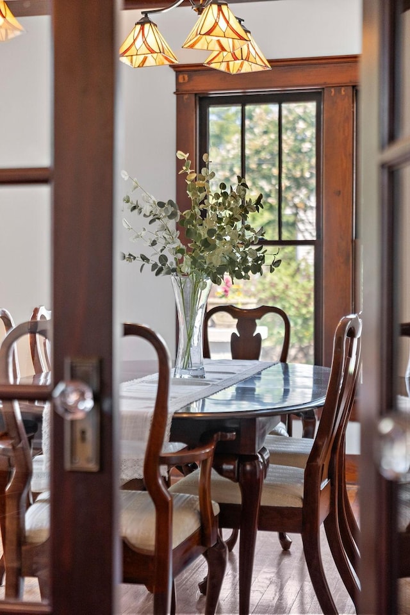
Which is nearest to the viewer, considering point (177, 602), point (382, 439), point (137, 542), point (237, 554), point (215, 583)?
point (382, 439)

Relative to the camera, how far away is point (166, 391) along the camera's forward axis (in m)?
1.82

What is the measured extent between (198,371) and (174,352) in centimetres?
189

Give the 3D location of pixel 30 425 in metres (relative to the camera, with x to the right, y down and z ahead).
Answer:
(-0.30, 0.20, 1.21)

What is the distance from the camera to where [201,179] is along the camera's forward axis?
292 cm

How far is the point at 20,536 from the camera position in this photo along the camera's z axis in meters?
1.18

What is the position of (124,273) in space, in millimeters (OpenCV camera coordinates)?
(-543, -227, 4727)

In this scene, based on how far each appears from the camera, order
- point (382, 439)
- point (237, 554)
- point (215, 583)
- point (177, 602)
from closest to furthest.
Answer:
point (382, 439), point (215, 583), point (177, 602), point (237, 554)

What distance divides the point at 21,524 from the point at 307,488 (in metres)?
1.38

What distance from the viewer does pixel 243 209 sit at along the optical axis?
274 cm

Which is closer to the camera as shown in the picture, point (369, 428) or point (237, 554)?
point (369, 428)

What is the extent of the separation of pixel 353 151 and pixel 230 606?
2855 mm

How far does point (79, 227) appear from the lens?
1.10 m

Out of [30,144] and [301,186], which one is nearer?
[30,144]

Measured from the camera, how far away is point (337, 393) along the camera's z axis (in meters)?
2.30

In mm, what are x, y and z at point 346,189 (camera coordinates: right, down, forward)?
(884, -740, 4383)

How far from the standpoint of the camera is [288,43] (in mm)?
4465

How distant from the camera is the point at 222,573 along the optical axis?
2307mm

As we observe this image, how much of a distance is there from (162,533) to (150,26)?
203 centimetres

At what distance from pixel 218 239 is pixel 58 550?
175 centimetres

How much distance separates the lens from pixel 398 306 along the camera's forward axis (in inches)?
40.1

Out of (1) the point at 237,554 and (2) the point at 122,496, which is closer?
(2) the point at 122,496

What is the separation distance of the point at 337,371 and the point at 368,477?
3.95 feet
